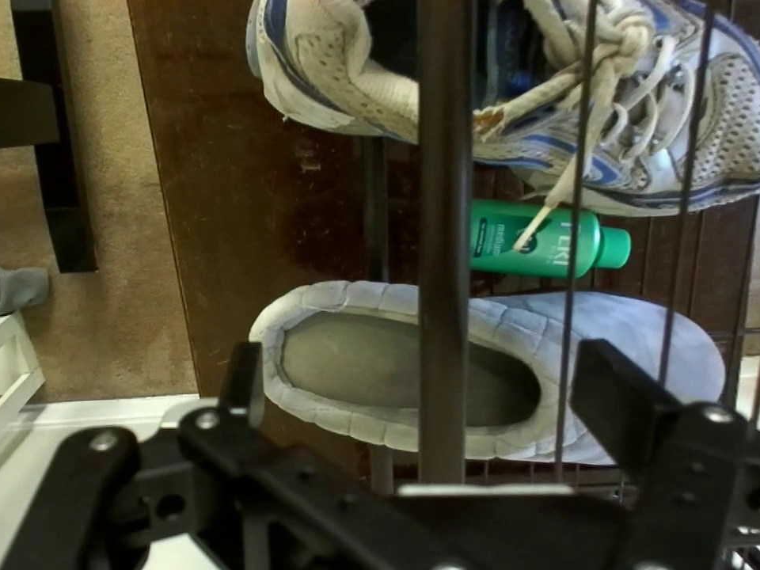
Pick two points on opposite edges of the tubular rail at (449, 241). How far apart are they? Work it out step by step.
Actual span: about 1.3 cm
Edges: (419, 241), (467, 241)
Span in pixels = 467 - 419 = 48 px
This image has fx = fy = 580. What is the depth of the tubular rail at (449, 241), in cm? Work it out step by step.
Distance from the camera = focal length * actual span / span in pixels = 580 * 1.3 / 48 = 15.7 cm
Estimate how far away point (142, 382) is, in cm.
139.1
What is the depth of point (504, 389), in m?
0.30
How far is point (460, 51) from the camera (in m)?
0.14
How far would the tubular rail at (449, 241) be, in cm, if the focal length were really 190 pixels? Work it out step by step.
Distance from the camera = focal length * actual span / span in pixels = 190 * 1.3 / 48 = 5.1 cm
